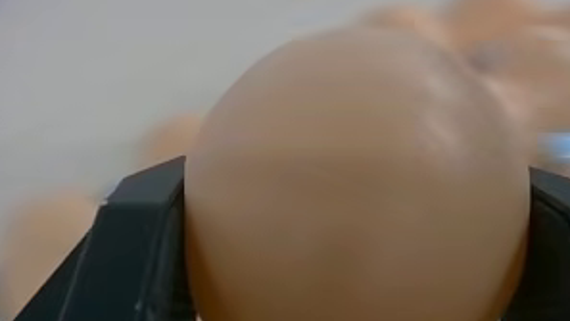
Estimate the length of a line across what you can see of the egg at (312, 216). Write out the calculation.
Real size ≈ 3.9 cm
Endpoints: (187, 216), (526, 216)
Apparent size = 526 - 187 = 339 px
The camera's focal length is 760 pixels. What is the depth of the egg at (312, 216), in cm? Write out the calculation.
Distance = focal length × real size / apparent size = 760 × 3.9 / 339 = 8.7 cm
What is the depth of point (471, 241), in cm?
8.2
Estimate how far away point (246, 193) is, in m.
0.084
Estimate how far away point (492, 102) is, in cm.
9.3
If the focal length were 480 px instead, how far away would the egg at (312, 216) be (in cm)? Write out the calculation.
Distance = focal length × real size / apparent size = 480 × 3.9 / 339 = 5.5 cm
